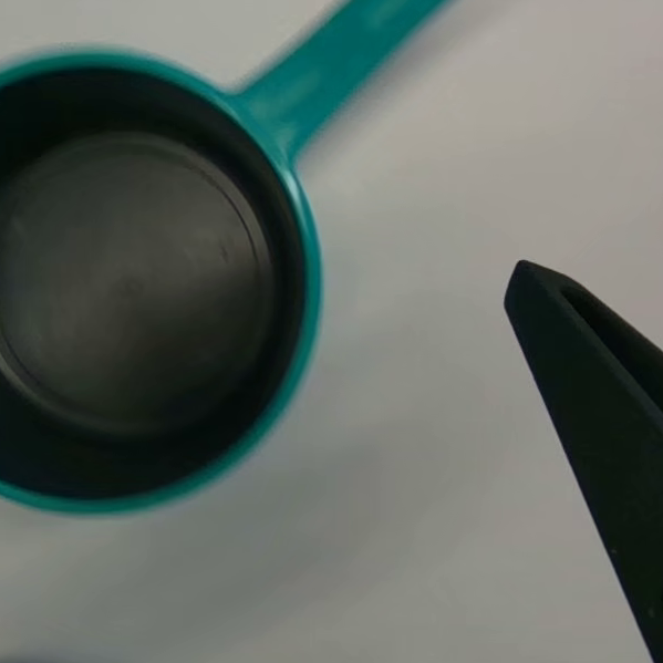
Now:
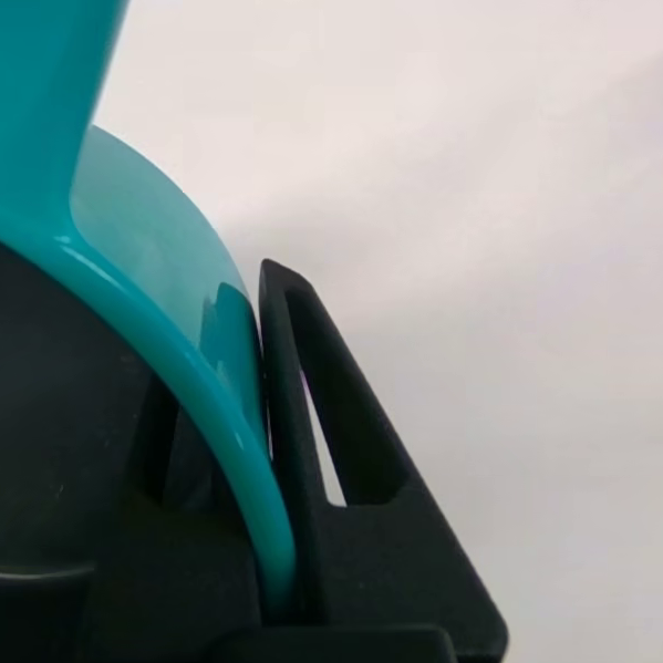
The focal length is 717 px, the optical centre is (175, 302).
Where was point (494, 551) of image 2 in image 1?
out of view
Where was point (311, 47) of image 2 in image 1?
hidden
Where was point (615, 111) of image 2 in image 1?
[652, 232]
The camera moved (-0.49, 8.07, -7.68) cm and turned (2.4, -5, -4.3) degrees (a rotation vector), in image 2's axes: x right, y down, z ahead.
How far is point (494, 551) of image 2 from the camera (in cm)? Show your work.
Match in image 1: out of view, so can't triangulate
Estimated depth ≈ 30.8 cm
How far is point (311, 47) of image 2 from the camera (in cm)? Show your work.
Match in image 1: hidden, so can't triangulate
Estimated depth ≈ 32.6 cm
